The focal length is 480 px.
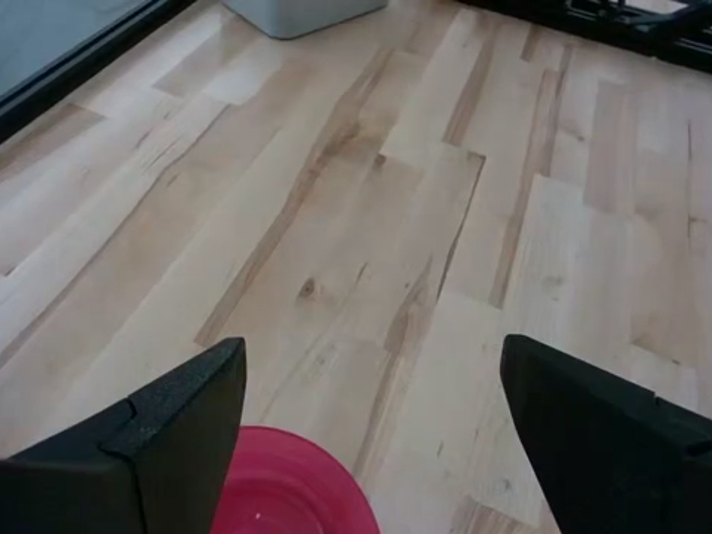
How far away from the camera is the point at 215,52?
0.479m

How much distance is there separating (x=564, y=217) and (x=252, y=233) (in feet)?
0.822

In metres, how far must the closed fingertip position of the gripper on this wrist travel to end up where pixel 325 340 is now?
0.197

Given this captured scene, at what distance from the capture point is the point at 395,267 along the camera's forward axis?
0.346 m

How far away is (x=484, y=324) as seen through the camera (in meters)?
0.327

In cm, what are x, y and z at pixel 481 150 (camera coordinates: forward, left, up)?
(43.8, -11.2, 10.5)

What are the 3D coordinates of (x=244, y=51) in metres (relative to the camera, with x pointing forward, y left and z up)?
(0.487, 0.115, 0.221)

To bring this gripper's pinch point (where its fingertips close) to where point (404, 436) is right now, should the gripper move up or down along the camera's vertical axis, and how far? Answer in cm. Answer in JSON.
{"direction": "down", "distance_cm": 7.6}

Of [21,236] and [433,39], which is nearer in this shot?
[21,236]

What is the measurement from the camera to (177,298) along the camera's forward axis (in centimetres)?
30.7

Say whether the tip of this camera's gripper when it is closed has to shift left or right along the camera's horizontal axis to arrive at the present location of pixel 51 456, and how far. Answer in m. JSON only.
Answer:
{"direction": "left", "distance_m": 0.042}

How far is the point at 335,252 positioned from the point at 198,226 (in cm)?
10.2

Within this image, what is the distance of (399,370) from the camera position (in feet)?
0.980

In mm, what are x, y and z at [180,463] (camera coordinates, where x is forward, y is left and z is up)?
(71, 27, -30)

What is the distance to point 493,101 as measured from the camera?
488 millimetres

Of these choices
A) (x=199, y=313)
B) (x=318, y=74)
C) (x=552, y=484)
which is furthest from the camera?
(x=318, y=74)

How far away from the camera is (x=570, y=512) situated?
8.3 cm

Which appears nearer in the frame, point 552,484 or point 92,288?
point 552,484

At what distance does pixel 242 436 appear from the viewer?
0.227 meters

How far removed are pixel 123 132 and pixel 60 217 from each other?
0.328 feet

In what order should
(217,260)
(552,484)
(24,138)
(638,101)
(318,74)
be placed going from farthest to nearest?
(638,101) > (318,74) > (24,138) > (217,260) > (552,484)

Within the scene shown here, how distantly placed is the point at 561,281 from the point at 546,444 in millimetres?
294

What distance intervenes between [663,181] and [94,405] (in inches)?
19.17

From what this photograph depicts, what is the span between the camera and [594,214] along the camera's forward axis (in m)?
0.407

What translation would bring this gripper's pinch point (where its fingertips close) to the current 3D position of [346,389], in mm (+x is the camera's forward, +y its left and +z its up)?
(177, 11, -53)

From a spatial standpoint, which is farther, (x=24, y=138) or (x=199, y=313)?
(x=24, y=138)

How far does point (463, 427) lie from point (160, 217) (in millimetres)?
251
